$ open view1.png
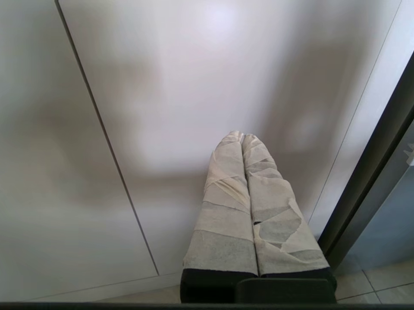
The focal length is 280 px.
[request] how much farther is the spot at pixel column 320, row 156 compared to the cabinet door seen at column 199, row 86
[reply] 18.3 centimetres.
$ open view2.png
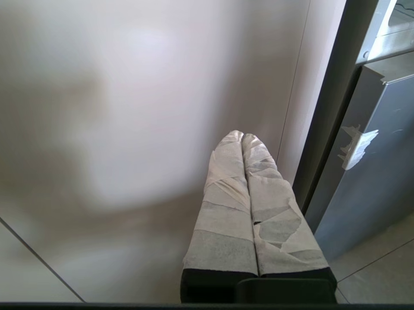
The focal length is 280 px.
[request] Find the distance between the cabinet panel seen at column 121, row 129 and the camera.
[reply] 35.7 centimetres.
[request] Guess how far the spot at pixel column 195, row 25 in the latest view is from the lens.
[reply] 31.1 centimetres.
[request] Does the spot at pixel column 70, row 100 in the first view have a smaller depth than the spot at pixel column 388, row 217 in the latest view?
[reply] Yes.
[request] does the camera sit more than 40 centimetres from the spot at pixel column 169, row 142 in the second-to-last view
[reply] Yes.
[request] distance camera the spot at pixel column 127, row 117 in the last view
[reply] 34.9 centimetres.
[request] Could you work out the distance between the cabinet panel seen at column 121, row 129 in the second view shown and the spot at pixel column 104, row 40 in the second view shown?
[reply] 11.1 centimetres.
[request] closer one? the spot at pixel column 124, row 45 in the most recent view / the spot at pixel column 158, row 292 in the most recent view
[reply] The spot at pixel column 124, row 45 in the most recent view.
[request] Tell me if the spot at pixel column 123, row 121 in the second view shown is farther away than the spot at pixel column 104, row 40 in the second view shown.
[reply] Yes.
